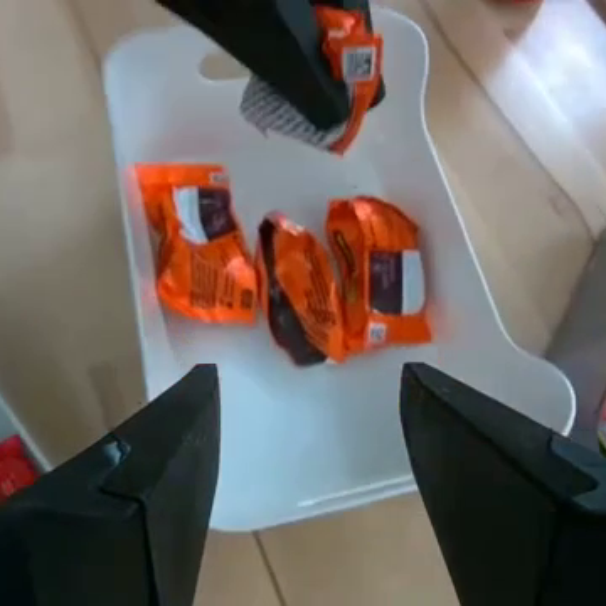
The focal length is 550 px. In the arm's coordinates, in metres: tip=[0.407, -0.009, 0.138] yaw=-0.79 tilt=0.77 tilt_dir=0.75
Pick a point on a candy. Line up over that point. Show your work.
Candy: at (347, 53)
Where the gripper would land: (288, 473)
Gap right in the picture ≈ 0.007 m
Gap up in the picture ≈ 0.082 m
Picture right, in the arm's axes = (cos(yaw), sin(yaw)) = (cos(-0.79), sin(-0.79)) = (0.704, -0.710)
Picture up, in the arm's axes = (-sin(yaw), cos(yaw)) = (0.710, 0.704)
Move = gap right × picture right + gap up × picture up = 0.007 × (0.704, -0.710) + 0.082 × (0.710, 0.704) = (0.063, 0.053) m
Target = tip + move = (0.407, -0.009) + (0.063, 0.053) = (0.470, 0.044) m
Length of the move = √(0.063² + 0.053²) = 0.082 m
Already lined up (within 0.02 m)? 0.082 ≥ 0.02, so no
